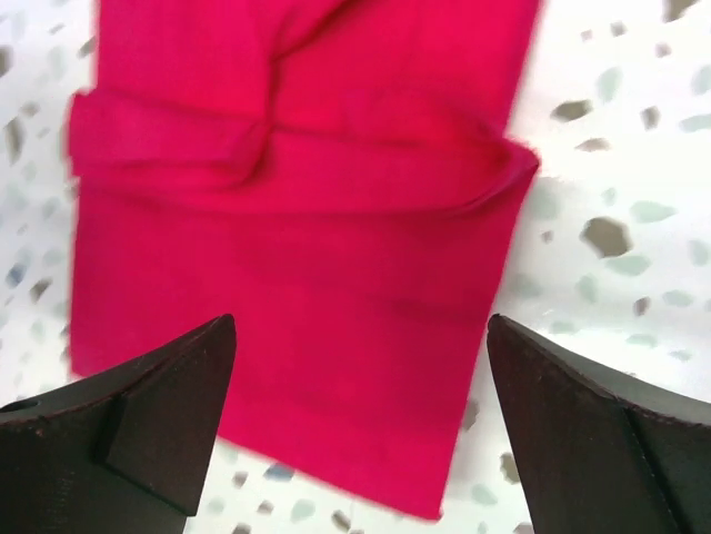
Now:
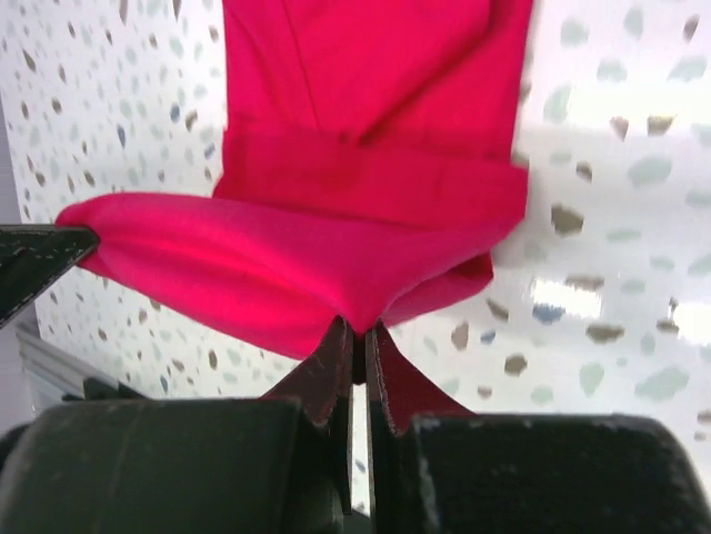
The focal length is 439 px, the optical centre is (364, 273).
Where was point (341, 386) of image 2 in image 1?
on the gripper
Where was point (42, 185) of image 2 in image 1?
out of view
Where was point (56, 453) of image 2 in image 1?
on the gripper
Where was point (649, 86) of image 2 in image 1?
[602, 353]
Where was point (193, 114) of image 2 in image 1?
[45, 282]
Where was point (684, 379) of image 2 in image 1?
out of view
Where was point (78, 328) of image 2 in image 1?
out of view
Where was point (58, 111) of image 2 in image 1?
out of view
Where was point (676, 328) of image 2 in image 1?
out of view
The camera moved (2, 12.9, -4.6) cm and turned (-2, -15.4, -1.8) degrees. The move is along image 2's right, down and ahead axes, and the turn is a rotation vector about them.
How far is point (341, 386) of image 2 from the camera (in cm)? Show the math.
Same point in image 1: it moves with the camera, so can't triangulate
Depth ≈ 8.6 cm
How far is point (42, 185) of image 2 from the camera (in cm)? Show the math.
Same point in image 1: out of view, so can't triangulate
Depth ≈ 54.4 cm
